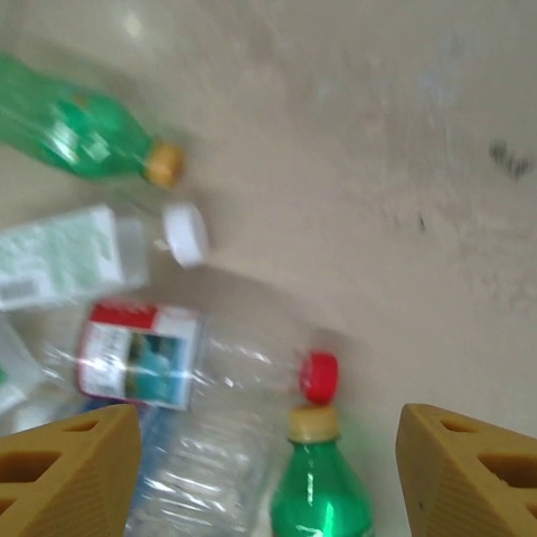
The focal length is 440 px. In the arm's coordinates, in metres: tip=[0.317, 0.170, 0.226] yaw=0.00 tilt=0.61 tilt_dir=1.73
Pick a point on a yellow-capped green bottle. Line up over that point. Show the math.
Yellow-capped green bottle: at (319, 492)
Where the gripper would land: (304, 360)
Error right in the picture ≈ 0.009 m
Error up in the picture ≈ -0.072 m
Picture right, in the arm's axes = (cos(yaw), sin(yaw)) = (cos(0.00), sin(0.00)) = (1.000, 0.000)
Picture up, in the arm's axes = (-sin(yaw), cos(yaw)) = (0.000, 1.000)
Move = error right · picture right + error up · picture up = 0.009 · (1.000, 0.000) + (-0.072) · (0.000, 1.000) = (0.009, -0.072) m
Goal = tip + move = (0.317, 0.170) + (0.009, -0.072) = (0.326, 0.098) m
Length of the move = √(0.009² + (-0.072)²) = 0.073 m
Lined up before the move (within 0.02 m)? 0.073 ≥ 0.02, so no
